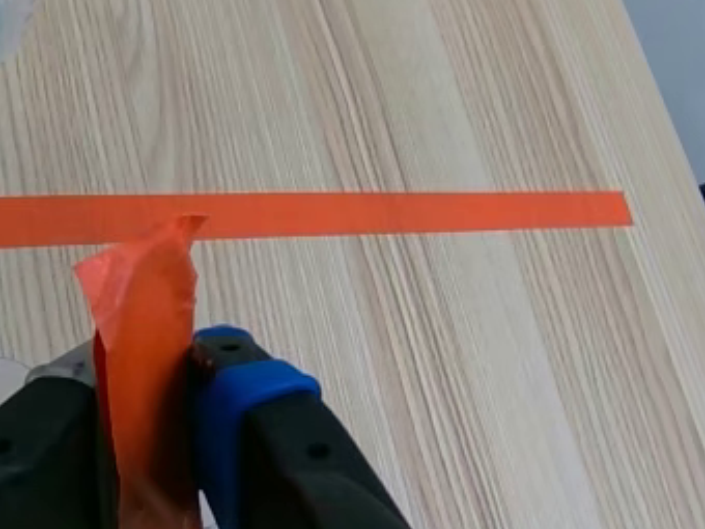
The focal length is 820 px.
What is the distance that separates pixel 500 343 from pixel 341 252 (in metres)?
0.085

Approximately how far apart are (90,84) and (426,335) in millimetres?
172

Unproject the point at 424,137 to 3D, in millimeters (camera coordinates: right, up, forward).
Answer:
(33, 59, 398)

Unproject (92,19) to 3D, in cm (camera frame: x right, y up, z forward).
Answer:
(-10.7, 10.1, 33.3)

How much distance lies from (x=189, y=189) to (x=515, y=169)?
6.88 inches

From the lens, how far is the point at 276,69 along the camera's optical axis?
14.60 inches

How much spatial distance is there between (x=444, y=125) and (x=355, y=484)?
0.340 metres

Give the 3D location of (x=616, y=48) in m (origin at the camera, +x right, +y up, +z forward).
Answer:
(0.152, 0.125, 0.504)

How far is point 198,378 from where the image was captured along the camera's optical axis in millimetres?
112

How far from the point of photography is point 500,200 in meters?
0.406

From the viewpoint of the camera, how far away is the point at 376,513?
0.258ft

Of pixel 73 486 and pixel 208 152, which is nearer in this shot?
pixel 73 486

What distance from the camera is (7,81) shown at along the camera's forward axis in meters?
0.303

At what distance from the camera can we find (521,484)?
0.344m

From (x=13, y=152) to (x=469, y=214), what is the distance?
0.675ft

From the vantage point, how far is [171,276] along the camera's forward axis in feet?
0.364

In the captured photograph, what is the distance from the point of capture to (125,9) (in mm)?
344

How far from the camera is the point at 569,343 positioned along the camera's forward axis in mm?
390

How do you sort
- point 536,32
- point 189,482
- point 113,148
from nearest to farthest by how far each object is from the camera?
1. point 189,482
2. point 113,148
3. point 536,32

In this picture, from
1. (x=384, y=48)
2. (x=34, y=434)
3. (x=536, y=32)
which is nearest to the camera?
(x=34, y=434)

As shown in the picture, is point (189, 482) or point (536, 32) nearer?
point (189, 482)

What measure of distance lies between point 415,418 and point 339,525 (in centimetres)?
26.0

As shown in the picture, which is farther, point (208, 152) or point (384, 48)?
point (384, 48)
